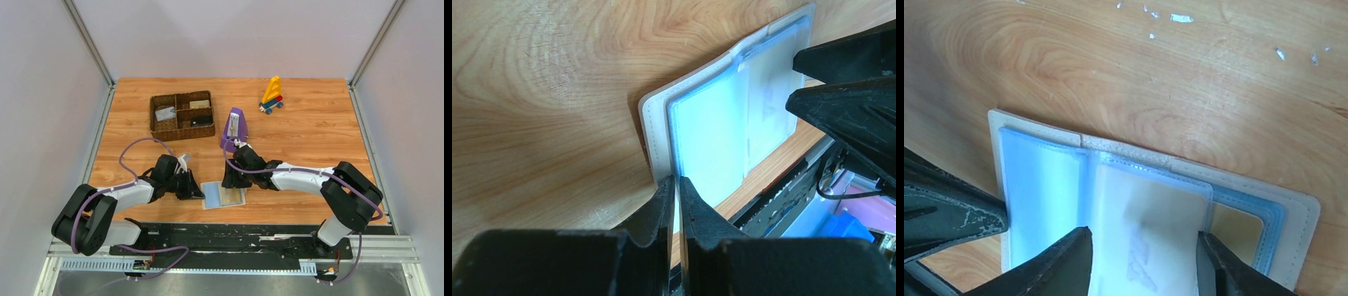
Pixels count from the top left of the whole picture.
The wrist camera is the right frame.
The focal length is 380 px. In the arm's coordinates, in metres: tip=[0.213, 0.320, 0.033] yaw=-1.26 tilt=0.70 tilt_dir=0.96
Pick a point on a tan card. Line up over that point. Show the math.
Tan card: pixel (1237, 234)
Going straight down, the gripper lands at: (1162, 222)
Offset right in the image ≈ 0.033 m
Offset up in the image ≈ 0.000 m
Image right, in the arm's axes = (cos(yaw), sin(yaw)) = (cos(-1.26), sin(-1.26)) = (0.306, -0.952)
Image up, in the arm's axes = (-sin(yaw), cos(yaw)) = (0.952, 0.306)
Move = offset right × image right + offset up × image up = 0.033 × (0.306, -0.952) + 0.000 × (0.952, 0.306) = (0.010, -0.031) m
New position = tip + move = (0.213, 0.320) + (0.010, -0.031) = (0.223, 0.289) m
Length of the move = √(0.010² + (-0.031)²) = 0.033 m
Lined up before the move (within 0.02 m)? 0.033 ≥ 0.02, so no
